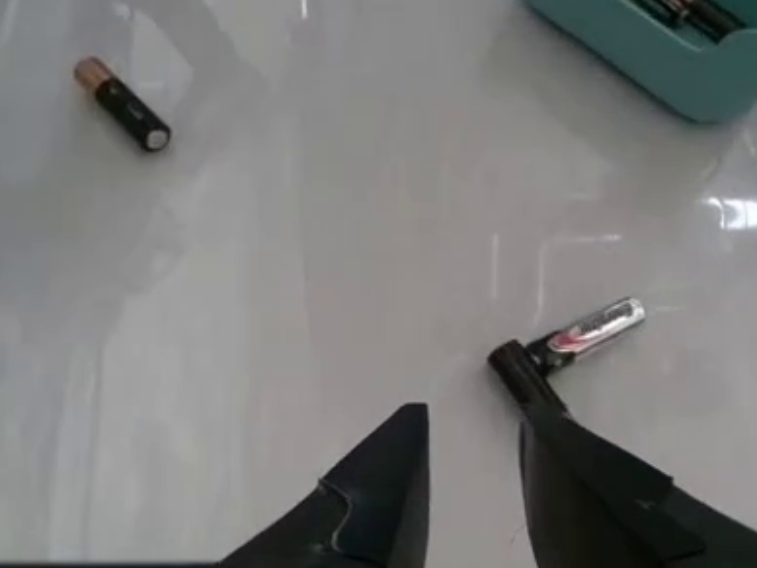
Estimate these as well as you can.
1. How far should the hand move laterally to line up with the teal bin at (718, 16)?
Right 0.155 m.
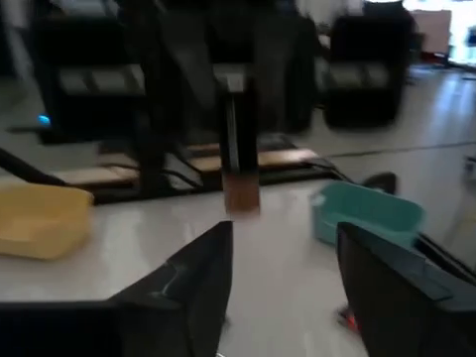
2. How far should the hand move laterally to line up with the held battery at (241, 169)?
Left 0.015 m.
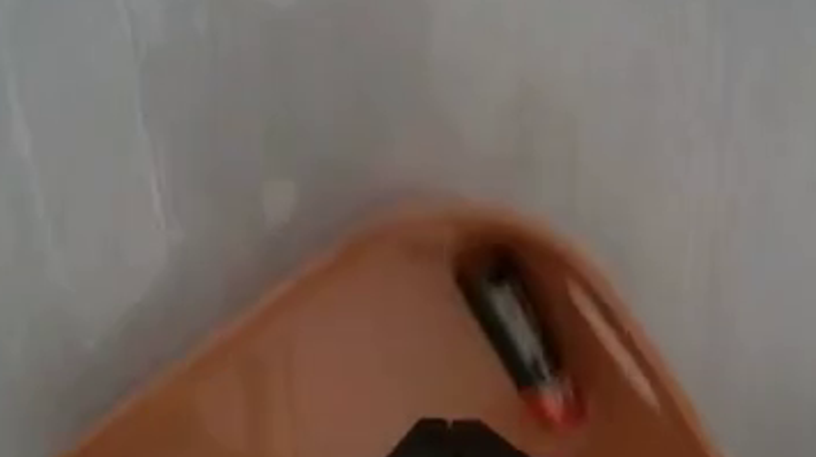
3. How far should the hand move laterally to line up with the orange-red bin at (210, 451)?
Left 0.056 m.
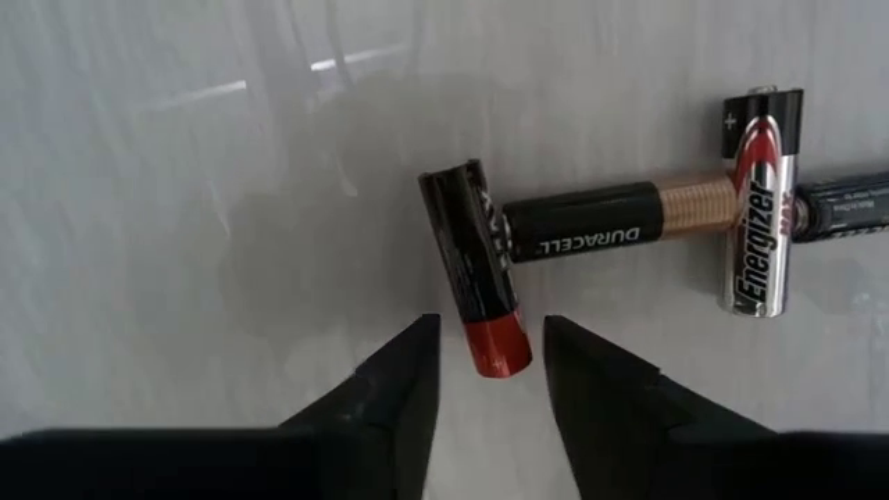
4. How far should the hand move laterally to line up with the black battery at (471, 250)?
Left 0.006 m.
